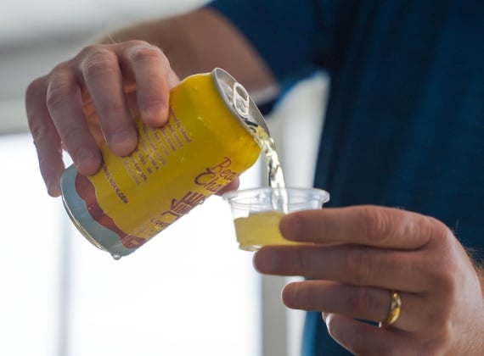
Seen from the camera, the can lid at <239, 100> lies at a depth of 0.56 m.
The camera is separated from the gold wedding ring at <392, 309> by 0.49 m.
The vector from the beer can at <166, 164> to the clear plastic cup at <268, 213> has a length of 0.07 m.
